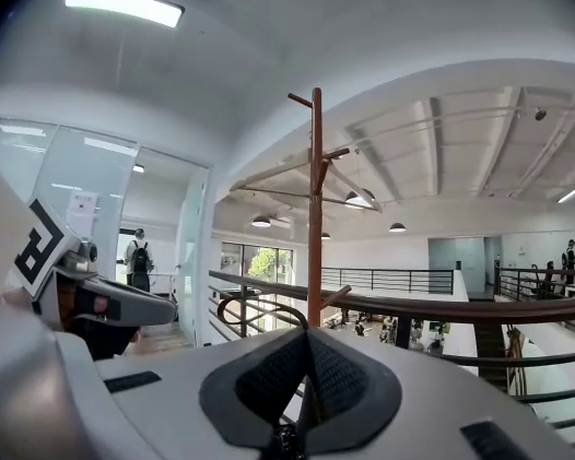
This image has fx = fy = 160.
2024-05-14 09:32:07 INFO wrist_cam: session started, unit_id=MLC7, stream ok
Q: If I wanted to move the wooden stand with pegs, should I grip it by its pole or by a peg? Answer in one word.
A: Pole
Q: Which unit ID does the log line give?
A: Unit ID MLC7
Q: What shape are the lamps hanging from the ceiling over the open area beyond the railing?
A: They are dome-shaped, like shallow upside-down bowls.
Q: At what distance from the camera does pixel (278, 202) appear?
A: 6.2 meters.
Q: Camera-to-pole at (315, 209) range?
A: 0.4 meters.
Q: Assess if pixel (326, 102) is at a larger distance from the camera than pixel (214, 340).
A: No.
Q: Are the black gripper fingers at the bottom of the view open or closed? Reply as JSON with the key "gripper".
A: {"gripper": "open"}
